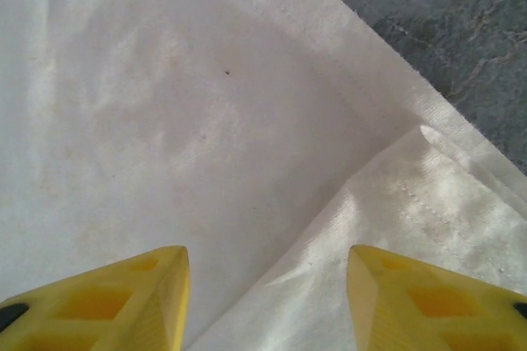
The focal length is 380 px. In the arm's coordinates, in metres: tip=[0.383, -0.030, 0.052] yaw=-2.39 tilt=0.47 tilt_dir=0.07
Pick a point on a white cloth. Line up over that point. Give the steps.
White cloth: pixel (164, 86)
Spot straight below the gripper: (307, 209)
Error right in the picture ≈ -0.053 m
Error up in the picture ≈ 0.039 m
Picture right, in the arm's axes = (cos(yaw), sin(yaw)) = (cos(-2.39), sin(-2.39)) = (-0.731, -0.683)
Picture up, in the arm's axes = (-sin(yaw), cos(yaw)) = (0.683, -0.731)
Move = error right × picture right + error up × picture up = -0.053 × (-0.731, -0.683) + 0.039 × (0.683, -0.731) = (0.065, 0.008) m
New position = tip + move = (0.383, -0.030) + (0.065, 0.008) = (0.448, -0.022) m
Distance to move = √(0.065² + 0.008²) = 0.065 m
Lined up before moving (within 0.02 m)? 0.065 ≥ 0.02, so no
